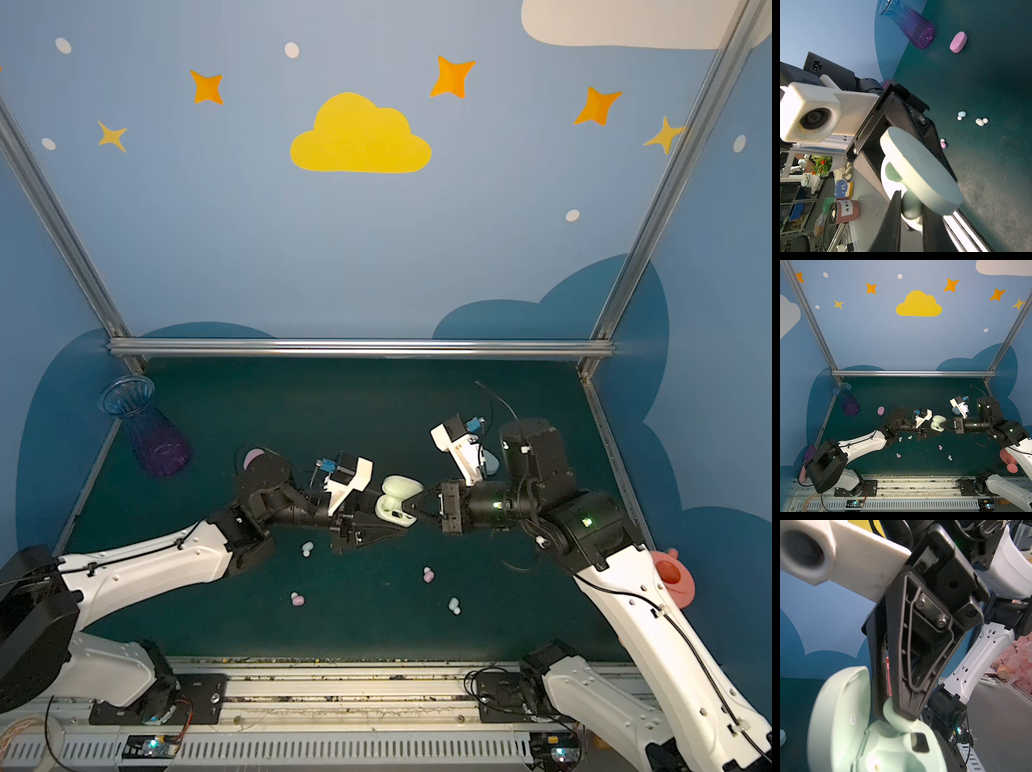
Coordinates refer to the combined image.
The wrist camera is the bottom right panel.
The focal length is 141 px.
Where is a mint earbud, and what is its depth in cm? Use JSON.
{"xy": [899, 723], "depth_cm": 7.3}
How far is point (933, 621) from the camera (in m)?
0.10
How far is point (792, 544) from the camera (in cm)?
7.4
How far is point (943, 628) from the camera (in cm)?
10.4
